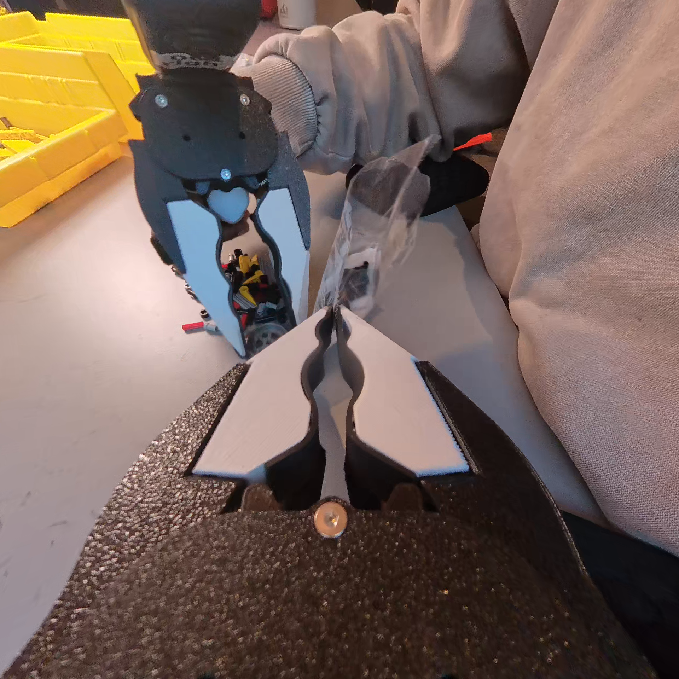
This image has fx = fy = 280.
Between pixel (257, 1) and pixel (54, 67), the one that comes first in depth is pixel (257, 1).
Along the optical axis, pixel (359, 71) is offset behind pixel (535, 500) by 202 mm.
Of pixel (141, 358) and pixel (609, 459), the one nearer the lens is pixel (609, 459).
